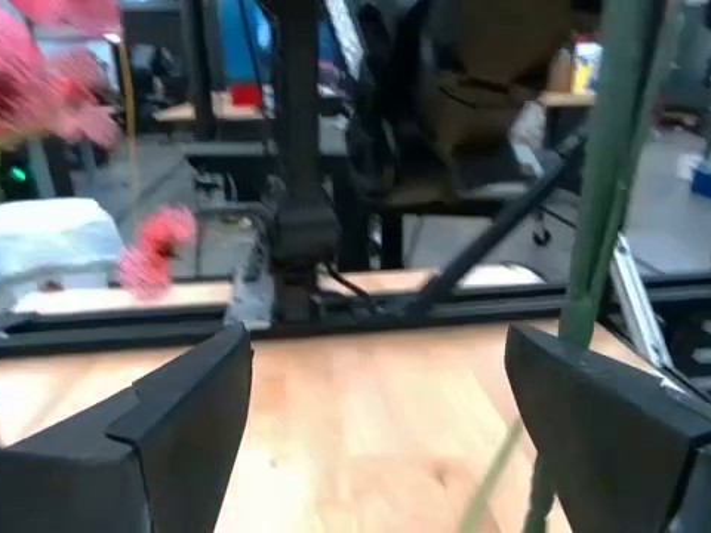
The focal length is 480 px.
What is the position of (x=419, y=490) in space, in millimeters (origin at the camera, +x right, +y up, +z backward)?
(47, -165, -351)

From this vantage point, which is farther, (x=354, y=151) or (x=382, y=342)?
(x=382, y=342)

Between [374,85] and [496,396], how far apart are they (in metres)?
0.32

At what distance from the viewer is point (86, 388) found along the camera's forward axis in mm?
463

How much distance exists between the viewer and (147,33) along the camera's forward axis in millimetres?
4833

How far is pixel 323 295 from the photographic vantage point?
23.15 inches

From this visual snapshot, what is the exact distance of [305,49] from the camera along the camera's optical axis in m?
0.44

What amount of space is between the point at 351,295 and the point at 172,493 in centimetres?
53.1

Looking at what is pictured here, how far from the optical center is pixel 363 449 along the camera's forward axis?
1.279ft

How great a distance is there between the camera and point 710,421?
0.212 feet

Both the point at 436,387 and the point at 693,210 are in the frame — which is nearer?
the point at 436,387

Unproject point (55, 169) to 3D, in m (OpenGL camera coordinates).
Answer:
(-2.264, 0.732, -3.517)

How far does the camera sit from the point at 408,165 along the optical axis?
27.2 centimetres

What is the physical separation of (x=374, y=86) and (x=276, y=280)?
1.033ft

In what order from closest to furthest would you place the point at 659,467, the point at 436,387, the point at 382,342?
the point at 659,467 → the point at 436,387 → the point at 382,342

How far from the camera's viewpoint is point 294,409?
0.44 meters

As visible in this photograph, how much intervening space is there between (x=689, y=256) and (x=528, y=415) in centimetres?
368.6
